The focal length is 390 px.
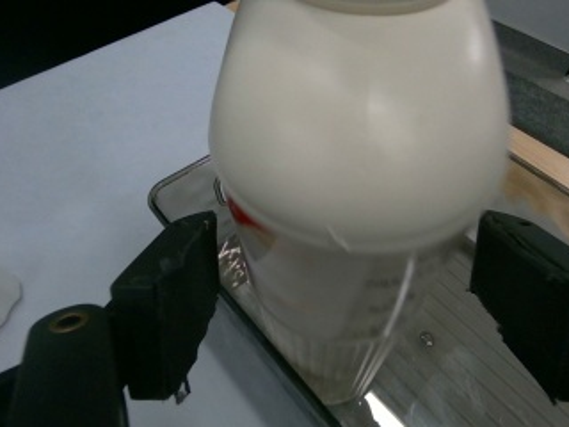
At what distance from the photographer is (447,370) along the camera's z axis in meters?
0.201

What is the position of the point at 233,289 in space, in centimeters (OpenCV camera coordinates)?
(-2.0, 3.0, 15.5)

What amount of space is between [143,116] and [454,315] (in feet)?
0.923

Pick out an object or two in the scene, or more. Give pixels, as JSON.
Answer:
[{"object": "bottle", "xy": [363, 161]}]

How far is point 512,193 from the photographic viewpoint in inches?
7.84

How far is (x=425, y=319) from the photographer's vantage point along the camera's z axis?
218mm

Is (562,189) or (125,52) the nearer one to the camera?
(562,189)

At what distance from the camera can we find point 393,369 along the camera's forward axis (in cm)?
20.4

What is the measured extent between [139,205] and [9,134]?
0.141 m

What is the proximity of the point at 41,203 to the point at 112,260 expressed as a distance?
78 millimetres

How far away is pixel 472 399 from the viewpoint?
19.3 cm

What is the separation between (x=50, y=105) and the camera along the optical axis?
0.343 metres

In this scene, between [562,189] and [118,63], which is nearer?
[562,189]

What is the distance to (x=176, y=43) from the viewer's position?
0.390 meters

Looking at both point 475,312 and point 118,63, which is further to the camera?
point 118,63

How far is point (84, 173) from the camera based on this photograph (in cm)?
29.8

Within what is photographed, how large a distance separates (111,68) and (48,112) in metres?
0.070

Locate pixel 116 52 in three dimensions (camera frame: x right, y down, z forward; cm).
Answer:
(-16.2, -15.6, 38.4)
